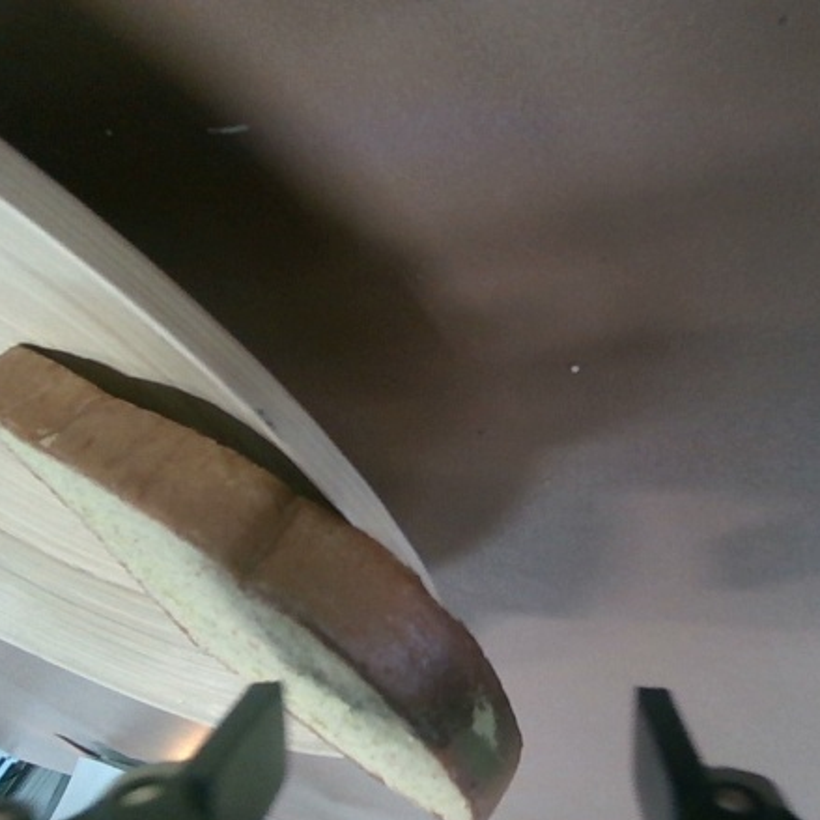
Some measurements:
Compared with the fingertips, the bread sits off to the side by 3 cm to the left.
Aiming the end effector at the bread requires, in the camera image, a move up.
